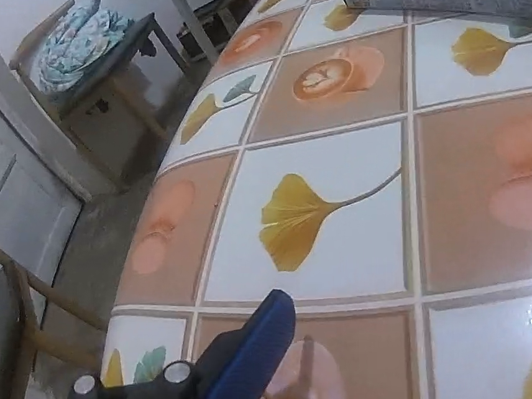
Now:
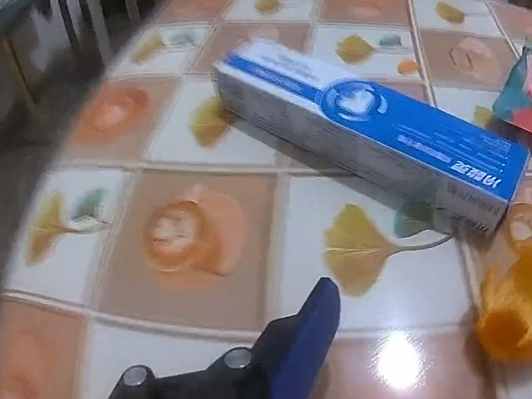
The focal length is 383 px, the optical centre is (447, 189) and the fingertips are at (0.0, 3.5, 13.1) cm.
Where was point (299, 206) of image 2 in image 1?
[427, 38]
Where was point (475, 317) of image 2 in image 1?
out of view
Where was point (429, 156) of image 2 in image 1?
out of view
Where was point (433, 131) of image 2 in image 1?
out of view
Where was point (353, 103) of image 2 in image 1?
out of view
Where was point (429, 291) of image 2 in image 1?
out of view
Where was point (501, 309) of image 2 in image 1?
out of view
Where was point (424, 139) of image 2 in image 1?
out of view
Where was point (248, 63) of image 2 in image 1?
out of view
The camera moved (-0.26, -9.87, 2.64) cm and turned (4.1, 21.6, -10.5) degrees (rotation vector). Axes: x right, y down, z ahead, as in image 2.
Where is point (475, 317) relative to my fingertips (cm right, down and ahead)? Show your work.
Match in image 1: out of view, so can't triangulate
Depth by eye ≈ 17.6 cm
Right of the camera ≈ 1.3 cm
Down from the camera ≈ 6.2 cm
From the fingertips = (right, down, depth) − fingertips = (1.3, 6.2, 17.6) − (0.0, 3.5, 13.1) = (1.3, 2.7, 4.5) cm
Between the fingers? no
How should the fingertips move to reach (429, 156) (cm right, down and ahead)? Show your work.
Match in image 1: out of view, so can't triangulate
Depth by eye ≈ 19.1 cm
Right of the camera = (x − centre x) × depth / focal length = (429 − 447) × 19.1 / 383 = -0.9 cm
Down from the camera = (y − centre y) × depth / focal length = (156 − 189) × 19.1 / 383 = -1.6 cm
From the fingertips = (right, down, depth) − fingertips = (-0.9, -1.6, 19.1) − (0.0, 3.5, 13.1) = (-0.9, -5.1, 6.0) cm
Between the fingers? no
